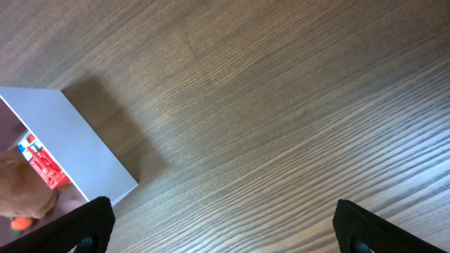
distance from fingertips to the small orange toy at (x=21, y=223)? Roughly 388 mm.
